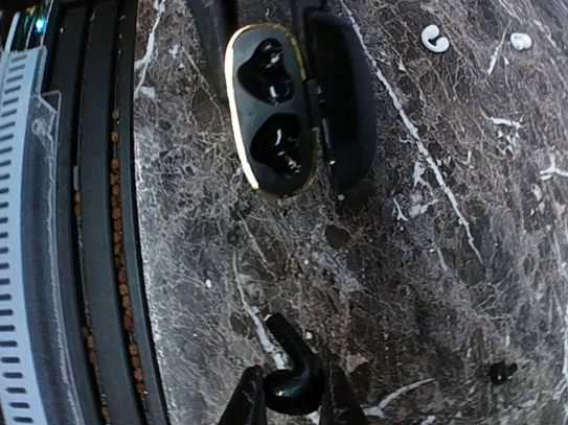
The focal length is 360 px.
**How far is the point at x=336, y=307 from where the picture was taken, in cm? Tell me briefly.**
Close to 23 centimetres.

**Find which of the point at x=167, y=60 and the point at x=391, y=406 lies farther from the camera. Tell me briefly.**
The point at x=167, y=60 is further.

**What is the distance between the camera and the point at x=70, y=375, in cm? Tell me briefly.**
19 centimetres or so.

